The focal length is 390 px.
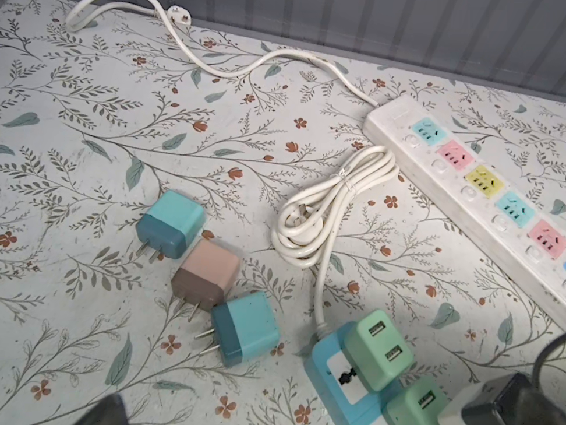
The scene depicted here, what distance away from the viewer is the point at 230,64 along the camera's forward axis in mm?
517

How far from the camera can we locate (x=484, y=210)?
394mm

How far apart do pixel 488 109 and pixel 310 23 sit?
0.947 ft

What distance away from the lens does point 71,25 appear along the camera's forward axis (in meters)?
0.516

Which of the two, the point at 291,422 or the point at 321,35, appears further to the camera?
the point at 321,35

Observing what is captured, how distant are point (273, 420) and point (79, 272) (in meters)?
0.196

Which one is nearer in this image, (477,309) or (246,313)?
(246,313)

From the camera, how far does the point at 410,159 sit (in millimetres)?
426

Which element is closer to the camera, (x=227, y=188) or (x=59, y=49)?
(x=227, y=188)

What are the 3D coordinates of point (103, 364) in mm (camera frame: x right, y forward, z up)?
(-132, 314, -105)

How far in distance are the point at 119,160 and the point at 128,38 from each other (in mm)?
195

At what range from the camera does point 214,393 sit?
12.20 inches

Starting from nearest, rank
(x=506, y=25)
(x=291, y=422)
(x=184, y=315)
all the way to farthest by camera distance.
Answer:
(x=291, y=422)
(x=184, y=315)
(x=506, y=25)

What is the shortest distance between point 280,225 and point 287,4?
346 millimetres

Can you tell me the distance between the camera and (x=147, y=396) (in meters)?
0.305

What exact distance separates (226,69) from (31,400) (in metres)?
0.378

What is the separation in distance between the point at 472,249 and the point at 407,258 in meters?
0.078

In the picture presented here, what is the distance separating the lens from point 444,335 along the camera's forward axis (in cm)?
34.9

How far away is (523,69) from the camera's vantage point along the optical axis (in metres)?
0.583

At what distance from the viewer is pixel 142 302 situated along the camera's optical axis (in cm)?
34.1

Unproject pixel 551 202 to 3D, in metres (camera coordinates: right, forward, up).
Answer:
(0.330, 0.452, 0.011)

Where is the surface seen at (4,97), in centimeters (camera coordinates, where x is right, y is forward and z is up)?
(-29.2, 44.3, 11.5)

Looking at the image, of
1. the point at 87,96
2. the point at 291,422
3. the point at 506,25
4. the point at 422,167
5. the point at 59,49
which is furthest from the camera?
the point at 506,25
